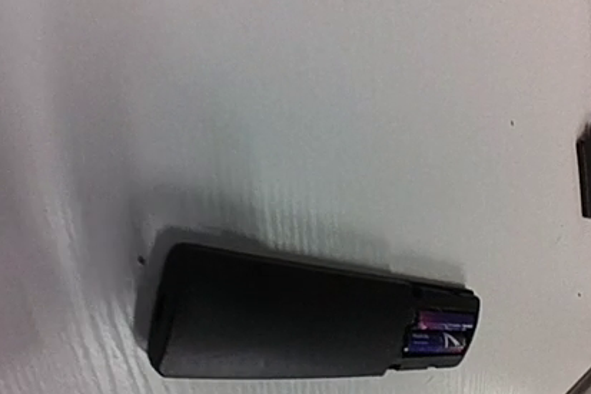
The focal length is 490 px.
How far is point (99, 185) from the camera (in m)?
0.120
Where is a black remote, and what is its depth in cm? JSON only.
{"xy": [285, 330], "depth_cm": 15.1}
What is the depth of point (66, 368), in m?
0.122
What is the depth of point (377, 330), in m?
0.173
